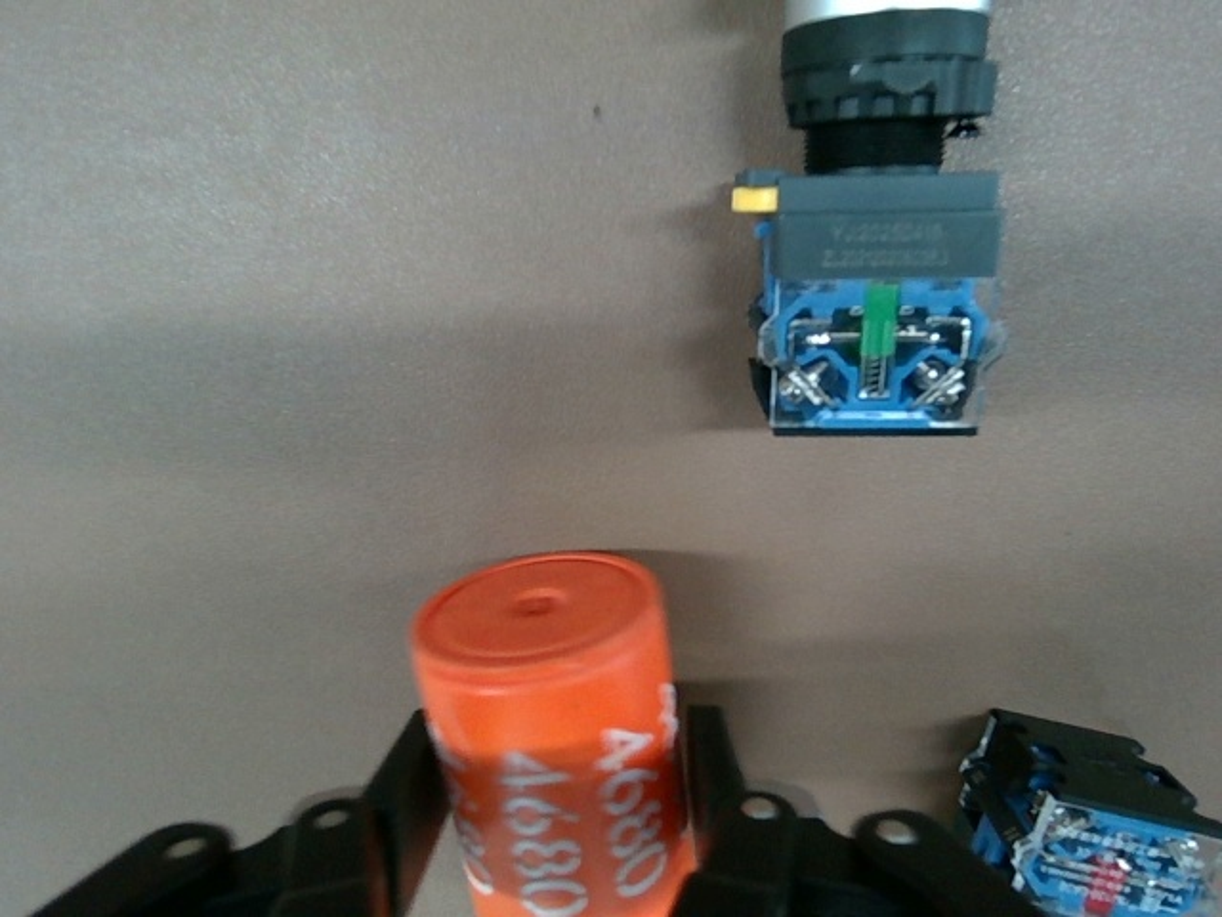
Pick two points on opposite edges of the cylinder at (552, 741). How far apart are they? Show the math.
Real span ≈ 4.2 cm
Edge pixels: (439, 757), (677, 725)
Span in pixels = √((677 − 439)² + (757 − 725)²) = 240 px
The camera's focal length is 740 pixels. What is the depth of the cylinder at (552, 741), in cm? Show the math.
Depth = focal length × real span ÷ span in pixels = 740 × 4.2 ÷ 240 = 12.9 cm
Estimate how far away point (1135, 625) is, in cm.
15.2
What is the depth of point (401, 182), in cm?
13.8
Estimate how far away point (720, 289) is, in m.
0.139
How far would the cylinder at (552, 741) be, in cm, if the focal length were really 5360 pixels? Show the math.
Depth = focal length × real span ÷ span in pixels = 5360 × 4.2 ÷ 240 = 93.8 cm
